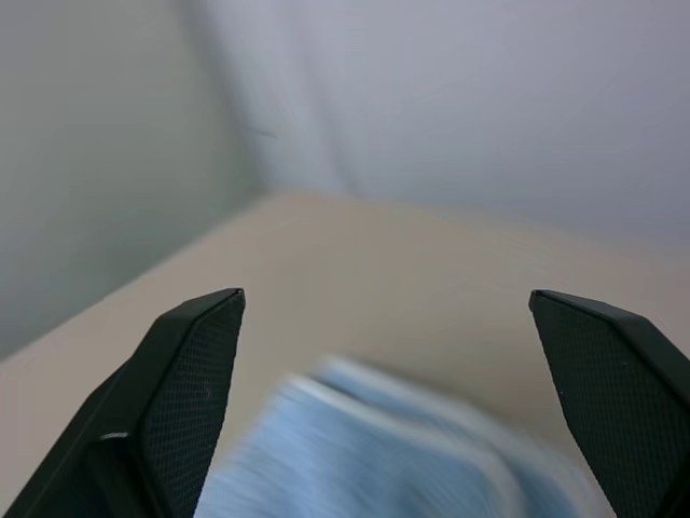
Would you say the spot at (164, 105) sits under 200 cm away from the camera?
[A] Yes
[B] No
A
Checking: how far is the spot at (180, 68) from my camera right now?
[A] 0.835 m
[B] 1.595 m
A
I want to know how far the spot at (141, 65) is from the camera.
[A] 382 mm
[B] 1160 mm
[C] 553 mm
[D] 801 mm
D
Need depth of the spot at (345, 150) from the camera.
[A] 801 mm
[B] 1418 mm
A
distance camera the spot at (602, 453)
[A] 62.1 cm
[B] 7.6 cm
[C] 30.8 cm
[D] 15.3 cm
B
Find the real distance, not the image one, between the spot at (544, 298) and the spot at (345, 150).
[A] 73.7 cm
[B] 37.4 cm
A
